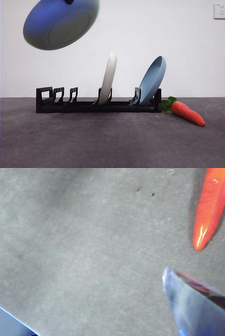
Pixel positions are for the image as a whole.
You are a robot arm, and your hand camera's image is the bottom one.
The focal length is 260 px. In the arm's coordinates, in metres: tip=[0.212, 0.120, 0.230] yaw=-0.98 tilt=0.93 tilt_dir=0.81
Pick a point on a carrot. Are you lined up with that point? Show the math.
Carrot: at (214, 197)
Where the gripper would land if it went straight down: (126, 333)
Offset right in the image ≈ 0.128 m
Offset up in the image ≈ 0.150 m
Image right, in the arm's axes = (cos(yaw), sin(yaw)) = (cos(-0.98), sin(-0.98)) = (0.557, -0.830)
Image up, in the arm's axes = (-sin(yaw), cos(yaw)) = (0.830, 0.557)
Move = offset right × image right + offset up × image up = 0.128 × (0.557, -0.830) + 0.150 × (0.830, 0.557) = (0.196, -0.023) m
Target = tip + move = (0.212, 0.120) + (0.196, -0.023) = (0.408, 0.097) m
Distance to move = √(0.196² + (-0.023)²) = 0.197 m
Lined up (within 0.02 m)? 0.197 ≥ 0.02, so no
